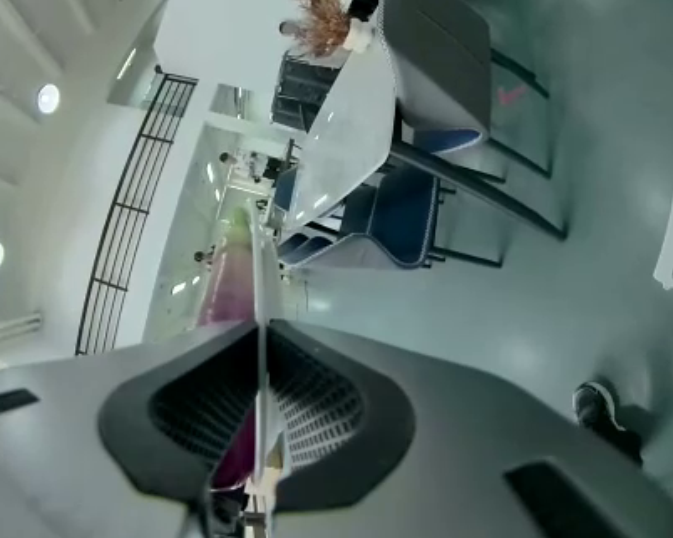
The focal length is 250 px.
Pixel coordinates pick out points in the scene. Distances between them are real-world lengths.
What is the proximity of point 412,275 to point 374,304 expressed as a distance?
18.45 inches

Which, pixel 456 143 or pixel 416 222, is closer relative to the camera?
pixel 456 143

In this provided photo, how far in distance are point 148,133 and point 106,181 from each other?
4.280 feet

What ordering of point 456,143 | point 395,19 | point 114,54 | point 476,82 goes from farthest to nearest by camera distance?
1. point 114,54
2. point 456,143
3. point 476,82
4. point 395,19

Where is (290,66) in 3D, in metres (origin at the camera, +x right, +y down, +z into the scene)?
(-0.524, -2.852, 2.832)

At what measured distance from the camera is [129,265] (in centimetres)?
370.2

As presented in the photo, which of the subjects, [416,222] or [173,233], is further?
[173,233]

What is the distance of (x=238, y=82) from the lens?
3.788 metres

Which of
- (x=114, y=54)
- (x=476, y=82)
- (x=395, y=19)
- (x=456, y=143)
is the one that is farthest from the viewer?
(x=114, y=54)

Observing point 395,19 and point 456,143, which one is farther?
point 456,143

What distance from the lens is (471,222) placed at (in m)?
1.158

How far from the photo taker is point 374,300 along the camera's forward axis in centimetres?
198.3

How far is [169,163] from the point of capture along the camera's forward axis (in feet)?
12.019

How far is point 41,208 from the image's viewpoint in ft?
9.059

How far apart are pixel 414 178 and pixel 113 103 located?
6.417m

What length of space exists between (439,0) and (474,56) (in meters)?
0.160

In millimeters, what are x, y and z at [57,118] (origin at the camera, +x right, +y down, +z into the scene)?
(-5679, -2819, 2576)

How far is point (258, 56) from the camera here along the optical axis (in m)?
3.098

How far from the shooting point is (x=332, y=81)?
3.030 meters

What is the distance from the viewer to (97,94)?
2.921 meters

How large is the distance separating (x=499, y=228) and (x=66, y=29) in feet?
25.594

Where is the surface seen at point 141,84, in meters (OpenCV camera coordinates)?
(-5.320, -5.001, 4.437)

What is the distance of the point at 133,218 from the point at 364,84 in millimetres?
4834
